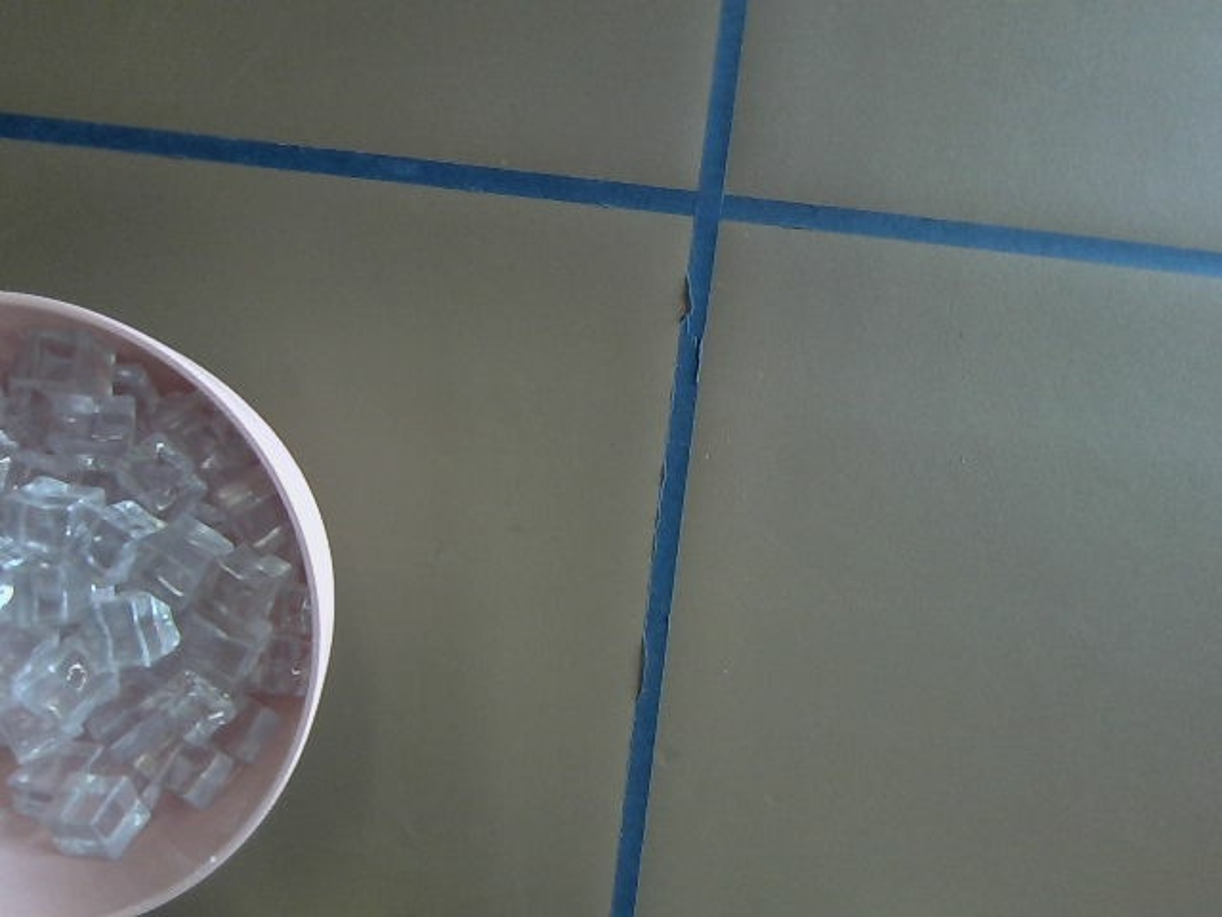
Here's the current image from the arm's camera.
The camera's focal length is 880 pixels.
Query: Estimate the ice near (96, 816)'s real width, not how big it looks in the image. Use mm. Return JSON.
Result: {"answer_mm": 37}
Query: How far are the large pink bowl near (184, 841) and the ice near (96, 816) from each other, in mm? Return JSON.
Result: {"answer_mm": 38}
